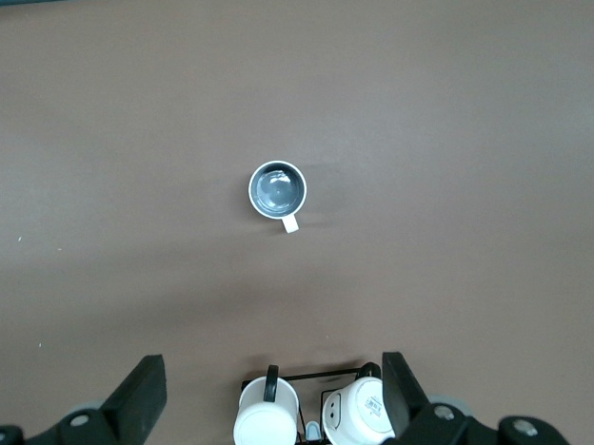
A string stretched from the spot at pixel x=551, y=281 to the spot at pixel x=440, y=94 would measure 15 in.
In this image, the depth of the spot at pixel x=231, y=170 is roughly 24 in.
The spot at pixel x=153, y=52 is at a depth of 23 in.
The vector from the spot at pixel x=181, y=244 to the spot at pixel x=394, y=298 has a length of 15 in.
